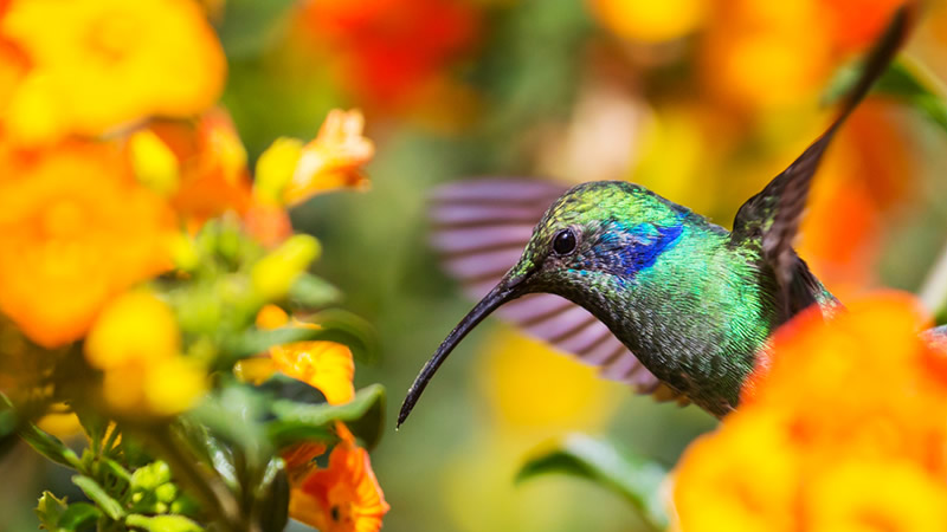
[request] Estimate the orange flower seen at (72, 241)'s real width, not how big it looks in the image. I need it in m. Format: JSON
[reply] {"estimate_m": 0.020}
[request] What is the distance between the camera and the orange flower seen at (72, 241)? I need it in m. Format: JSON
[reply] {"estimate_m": 0.239}
